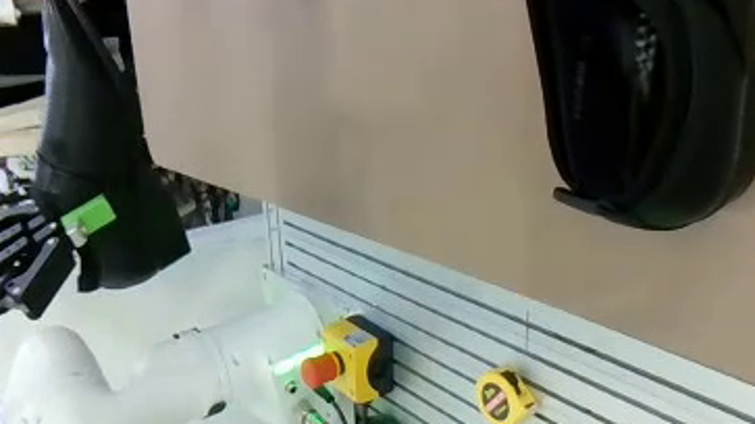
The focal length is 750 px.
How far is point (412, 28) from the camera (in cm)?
50.2
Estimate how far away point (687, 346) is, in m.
0.38
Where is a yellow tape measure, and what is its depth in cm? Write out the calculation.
Position in the image: (506, 400)
Endpoints: (483, 374), (521, 419)
Apparent span = √((521 - 483)² + (419 - 374)²) = 59 px
Real span ≈ 5.7 cm
Distance from the camera = focal length · real span / apparent span = 750 · 5.7 / 59 = 72.5 cm
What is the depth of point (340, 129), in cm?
61.2
